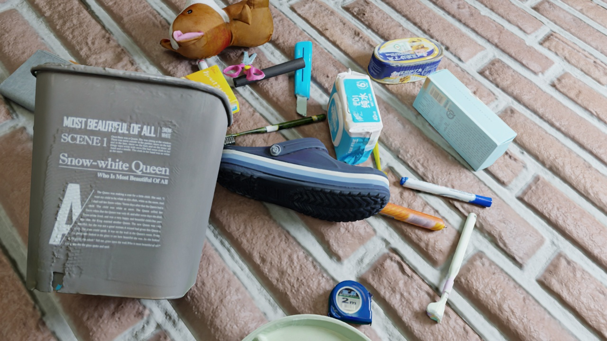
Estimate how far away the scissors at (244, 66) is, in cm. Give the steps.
Opposite edges: (222, 72), (263, 72)
Physical size across the view ≈ 7.2 cm
Apparent size = 263 - 222 = 41 px
Focal length ≈ 440 px
Distance = focal length × physical size / apparent size = 440 × 7.2 / 41 = 77.3 cm
